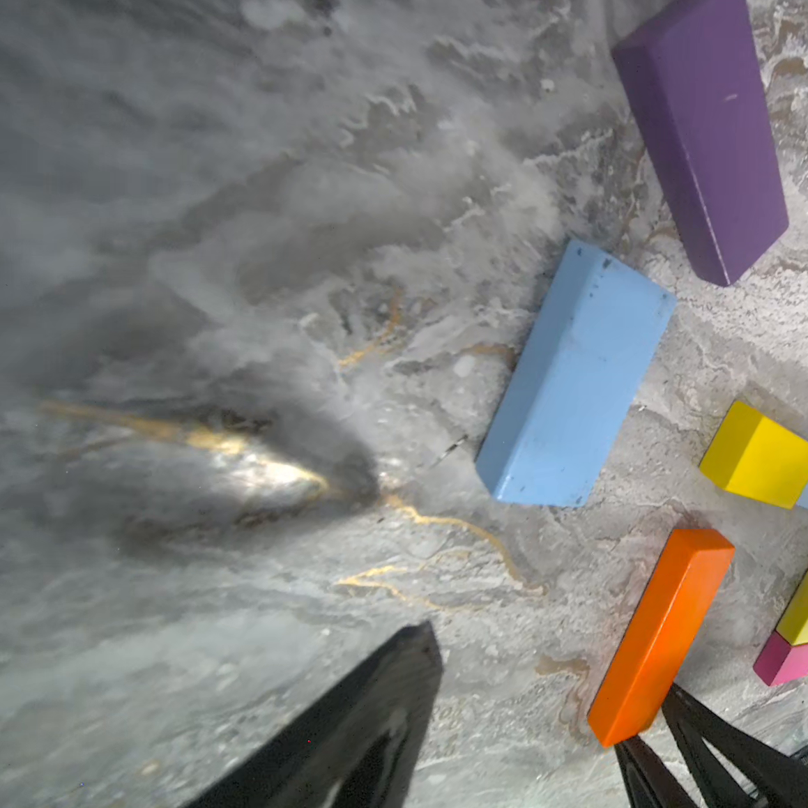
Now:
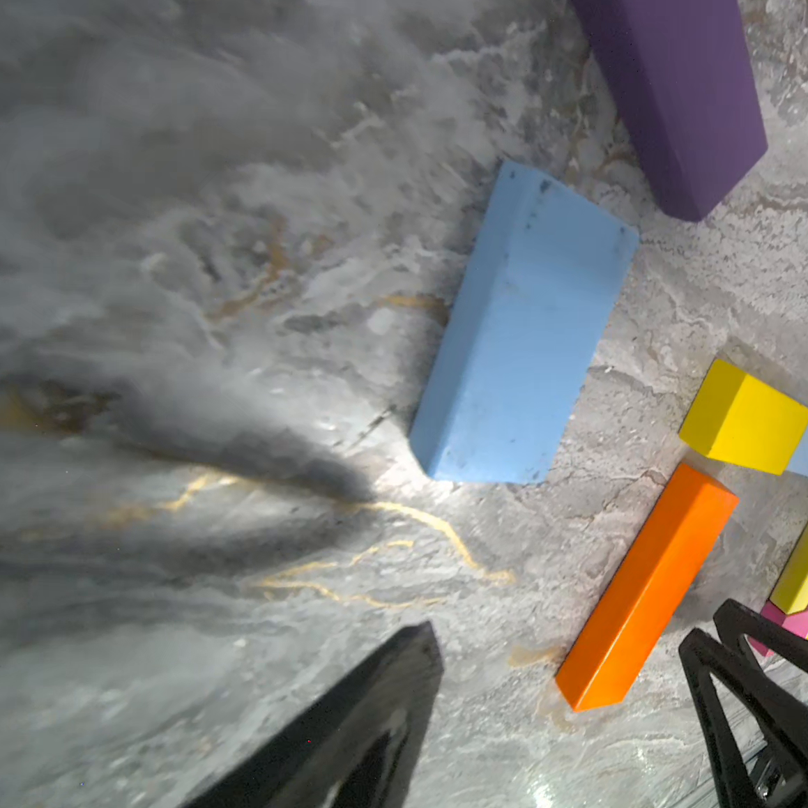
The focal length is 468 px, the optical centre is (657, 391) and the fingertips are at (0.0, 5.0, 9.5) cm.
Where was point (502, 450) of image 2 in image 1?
[554, 477]
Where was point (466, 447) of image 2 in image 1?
[526, 474]
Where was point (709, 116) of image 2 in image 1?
[740, 202]
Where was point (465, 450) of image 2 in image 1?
[525, 477]
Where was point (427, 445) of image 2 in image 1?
[494, 471]
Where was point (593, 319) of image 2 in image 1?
[635, 369]
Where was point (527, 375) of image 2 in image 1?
[579, 415]
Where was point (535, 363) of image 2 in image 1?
[586, 405]
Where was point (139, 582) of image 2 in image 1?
[261, 573]
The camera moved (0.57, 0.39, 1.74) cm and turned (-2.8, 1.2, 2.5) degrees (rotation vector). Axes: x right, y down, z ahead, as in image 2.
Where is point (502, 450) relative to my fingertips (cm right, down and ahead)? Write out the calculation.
In image 1: (554, 477)
Lens distortion: small
With the camera's turn undone = (554, 477) rotated by (2.8, -1.2, -2.5) degrees = (548, 458)
Disparity in x = 548 - 502 = 46 px
Pixels from centre = 548 - 657 = -109 px
Depth = (focal length × move right - pixels from centre × move ahead) / disparity = (468 × 0.57 - (-109) × 1.74) / 46 = (266.76 - (-189.66)) / 46 = 456.42 / 46 = 9.9 cm
Right of the camera = (x - centre x) × depth / focal length = (502 - 657) × 9.9 / 468 = -3.3 cm
Down from the camera = (y - centre y) × depth / focal length = (450 - 391) × 9.9 / 468 = 1.2 cm
Offset = (right, down, depth) - fingertips = (-3.3, 1.2, 9.9) - (0.0, 5.0, 9.5) = (-3.3, -3.8, 0.4) cm
Is that point where the fingertips would close? no
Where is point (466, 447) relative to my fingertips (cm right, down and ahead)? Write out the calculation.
In image 1: (526, 474)
Lens distortion: small
With the camera's turn undone = (526, 474) rotated by (2.8, -1.2, -2.5) degrees = (520, 457)
Disparity in x = 520 - 466 = 54 px
Pixels from centre = 520 - 657 = -137 px
Depth = (focal length × move right - pixels from centre × move ahead) / disparity = (468 × 0.57 - (-137) × 1.74) / 54 = (266.76 - (-238.38)) / 54 = 505.14 / 54 = 9.4 cm
Right of the camera = (x - centre x) × depth / focal length = (466 - 657) × 9.4 / 468 = -3.8 cm
Down from the camera = (y - centre y) × depth / focal length = (447 - 391) × 9.4 / 468 = 1.1 cm
Offset = (right, down, depth) - fingertips = (-3.8, 1.1, 9.4) - (0.0, 5.0, 9.5) = (-3.8, -3.9, -0.1) cm
Is that point where the fingertips would close? no
